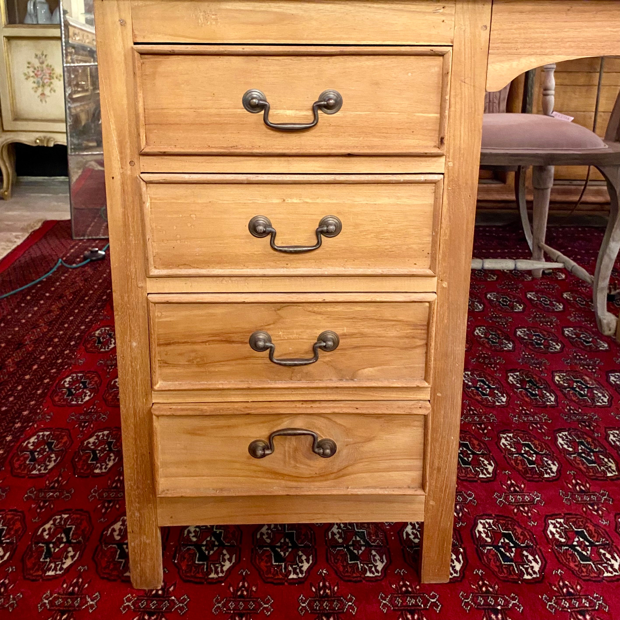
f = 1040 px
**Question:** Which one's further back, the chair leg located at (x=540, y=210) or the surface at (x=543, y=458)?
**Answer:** the chair leg located at (x=540, y=210)

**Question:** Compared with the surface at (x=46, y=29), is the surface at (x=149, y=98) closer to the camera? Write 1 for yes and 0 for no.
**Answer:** 1

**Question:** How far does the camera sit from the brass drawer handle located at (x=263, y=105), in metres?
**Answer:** 1.46 metres

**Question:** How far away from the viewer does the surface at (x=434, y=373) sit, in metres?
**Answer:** 1.58 metres

